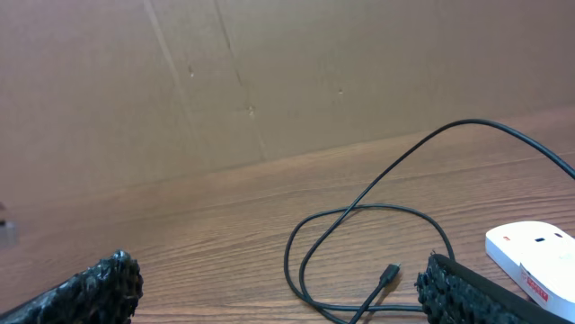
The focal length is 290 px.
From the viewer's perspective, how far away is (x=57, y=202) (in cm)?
80.4

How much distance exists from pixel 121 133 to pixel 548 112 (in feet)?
2.906

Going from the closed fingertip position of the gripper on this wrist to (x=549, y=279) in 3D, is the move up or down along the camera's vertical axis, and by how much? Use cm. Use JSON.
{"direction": "down", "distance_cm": 5.4}

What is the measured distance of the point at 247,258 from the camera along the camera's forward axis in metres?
0.387

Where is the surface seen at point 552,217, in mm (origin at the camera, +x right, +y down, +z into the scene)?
(290, 61, 314)

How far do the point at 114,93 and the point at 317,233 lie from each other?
1.848 ft

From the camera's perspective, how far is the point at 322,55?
1.847 feet

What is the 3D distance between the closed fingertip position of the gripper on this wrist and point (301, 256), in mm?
283

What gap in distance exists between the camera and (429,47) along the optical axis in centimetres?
53.2

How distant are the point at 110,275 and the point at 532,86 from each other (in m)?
0.700

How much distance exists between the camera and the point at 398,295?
281 millimetres

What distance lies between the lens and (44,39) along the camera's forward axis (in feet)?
2.063

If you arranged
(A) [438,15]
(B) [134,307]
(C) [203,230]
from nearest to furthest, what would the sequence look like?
(B) [134,307]
(C) [203,230]
(A) [438,15]

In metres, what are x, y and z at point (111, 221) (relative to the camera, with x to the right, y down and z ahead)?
(-0.358, 0.126, 0.600)

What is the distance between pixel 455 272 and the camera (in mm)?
80

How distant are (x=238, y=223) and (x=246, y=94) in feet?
0.921

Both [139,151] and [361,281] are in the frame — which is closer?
[361,281]

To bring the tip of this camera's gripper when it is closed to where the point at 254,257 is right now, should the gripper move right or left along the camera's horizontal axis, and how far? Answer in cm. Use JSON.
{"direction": "left", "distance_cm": 4.0}

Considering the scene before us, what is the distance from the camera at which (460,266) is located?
0.081m

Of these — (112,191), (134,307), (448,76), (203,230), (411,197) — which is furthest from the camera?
(112,191)

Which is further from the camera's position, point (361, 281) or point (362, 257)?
point (362, 257)

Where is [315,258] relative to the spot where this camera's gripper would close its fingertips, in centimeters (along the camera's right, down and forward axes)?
(3.8, 8.4, 26.0)

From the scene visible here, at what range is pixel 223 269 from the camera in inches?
14.98

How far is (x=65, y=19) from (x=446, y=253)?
2.636 feet

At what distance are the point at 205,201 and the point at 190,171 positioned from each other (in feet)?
0.554

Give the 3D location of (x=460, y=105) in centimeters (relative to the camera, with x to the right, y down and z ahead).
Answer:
(34.1, -10.7, 56.4)

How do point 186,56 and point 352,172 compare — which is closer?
point 352,172
